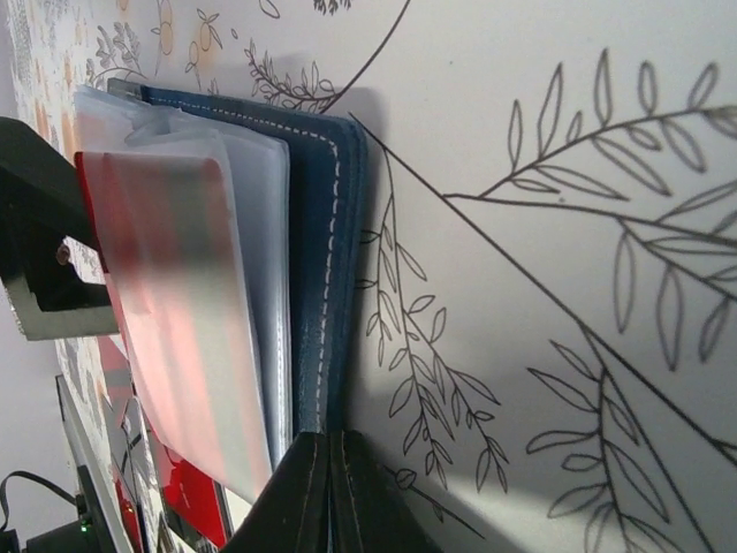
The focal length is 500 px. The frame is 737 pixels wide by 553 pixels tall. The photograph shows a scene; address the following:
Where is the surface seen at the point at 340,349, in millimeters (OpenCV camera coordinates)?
(-5, 13, 89)

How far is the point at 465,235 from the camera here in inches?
2.63

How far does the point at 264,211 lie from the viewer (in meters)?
0.087

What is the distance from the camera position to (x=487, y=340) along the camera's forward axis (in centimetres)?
6.7

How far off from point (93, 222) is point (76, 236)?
11 millimetres

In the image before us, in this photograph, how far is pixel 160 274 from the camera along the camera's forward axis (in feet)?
0.386

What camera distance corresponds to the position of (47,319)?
149 millimetres

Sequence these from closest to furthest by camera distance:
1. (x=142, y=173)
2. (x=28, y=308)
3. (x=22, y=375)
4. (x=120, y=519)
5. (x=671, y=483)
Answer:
(x=671, y=483), (x=142, y=173), (x=28, y=308), (x=120, y=519), (x=22, y=375)

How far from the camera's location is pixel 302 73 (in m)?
0.090

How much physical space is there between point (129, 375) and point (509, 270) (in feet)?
0.842

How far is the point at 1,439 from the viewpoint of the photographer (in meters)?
0.670

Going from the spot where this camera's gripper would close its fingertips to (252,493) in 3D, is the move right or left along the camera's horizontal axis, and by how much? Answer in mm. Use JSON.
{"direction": "left", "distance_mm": 22}

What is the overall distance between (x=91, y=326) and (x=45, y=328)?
0.058 ft

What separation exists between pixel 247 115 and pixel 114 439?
0.324 metres

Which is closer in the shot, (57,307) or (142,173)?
(142,173)

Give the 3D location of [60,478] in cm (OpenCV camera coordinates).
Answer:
(-49.3, 32.4, 74.3)

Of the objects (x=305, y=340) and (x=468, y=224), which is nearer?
(x=468, y=224)

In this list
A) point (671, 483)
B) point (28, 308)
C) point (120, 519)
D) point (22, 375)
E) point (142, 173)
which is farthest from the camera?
point (22, 375)

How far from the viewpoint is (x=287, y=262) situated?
8.9cm

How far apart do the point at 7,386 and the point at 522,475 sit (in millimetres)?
808

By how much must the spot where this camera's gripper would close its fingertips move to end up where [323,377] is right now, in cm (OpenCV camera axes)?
(-0.2, -1.6, -0.4)

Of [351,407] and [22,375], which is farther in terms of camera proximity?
[22,375]

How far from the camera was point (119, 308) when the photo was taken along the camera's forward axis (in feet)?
0.453

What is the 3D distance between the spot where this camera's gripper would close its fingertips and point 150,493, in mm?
227

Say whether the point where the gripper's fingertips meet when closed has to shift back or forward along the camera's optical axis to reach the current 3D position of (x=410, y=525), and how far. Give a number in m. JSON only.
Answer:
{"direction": "back", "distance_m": 0.036}

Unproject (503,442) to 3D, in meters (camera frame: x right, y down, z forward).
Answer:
(0.018, 0.022, 0.067)
